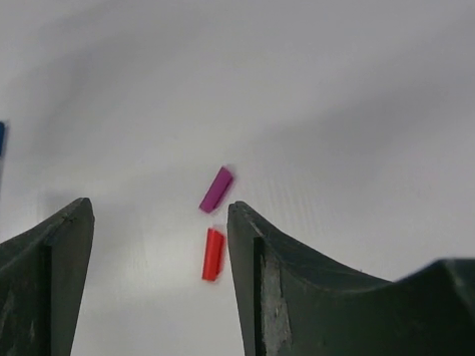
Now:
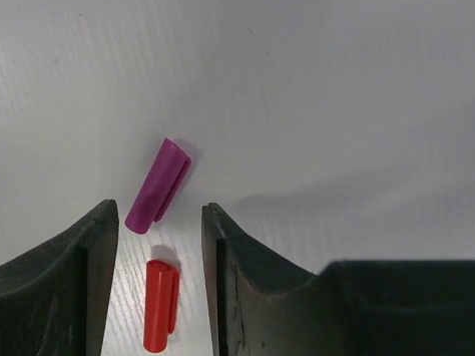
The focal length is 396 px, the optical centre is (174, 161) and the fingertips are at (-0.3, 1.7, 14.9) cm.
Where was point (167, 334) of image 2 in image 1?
[217, 271]
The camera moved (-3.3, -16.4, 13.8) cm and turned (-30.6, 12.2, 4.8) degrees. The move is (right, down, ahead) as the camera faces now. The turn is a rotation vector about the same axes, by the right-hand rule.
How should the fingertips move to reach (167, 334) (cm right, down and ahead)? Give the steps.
In image 1: (217, 271)
Lens distortion: small
Without the rotation = (217, 271) rotated by (30.6, -12.2, -4.8) degrees = (130, 53)
Shift in y = 53 − 334 = -281 px
Pixels from centre = 53 − 161 = -108 px
Depth = (focal length × move down − pixels from centre × move ahead) / shift = (396 × (-16.4) − (-108) × 13.8) / (-281) = (-6494.4 − (-1490.4)) / (-281) = -5004 / (-281) = 17.8 cm
Right of the camera = (x − centre x) × depth / focal length = (167 − 174) × 17.8 / 396 = -0.3 cm
Down from the camera = (y − centre y) × depth / focal length = (334 − 161) × 17.8 / 396 = 7.8 cm
Offset = (right, down, depth) − fingertips = (-0.3, 7.8, 17.8) − (-0.3, 1.7, 14.9) = (0.0, 6.1, 2.9) cm
Is that point where the fingertips would close? no
